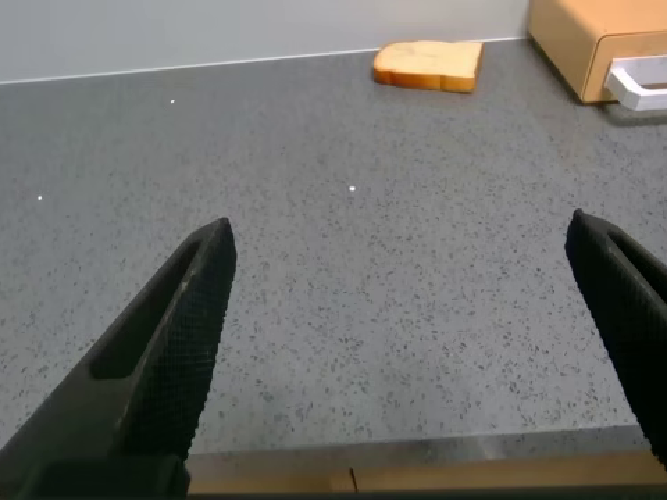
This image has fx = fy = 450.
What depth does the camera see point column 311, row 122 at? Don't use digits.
fifty-two centimetres
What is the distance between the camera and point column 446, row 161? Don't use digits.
forty-four centimetres
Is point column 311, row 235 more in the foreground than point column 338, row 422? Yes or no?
no
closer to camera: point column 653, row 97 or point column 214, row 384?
point column 214, row 384
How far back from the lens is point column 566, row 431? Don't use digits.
twenty-five centimetres
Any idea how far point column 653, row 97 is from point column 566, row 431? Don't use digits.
thirty-four centimetres
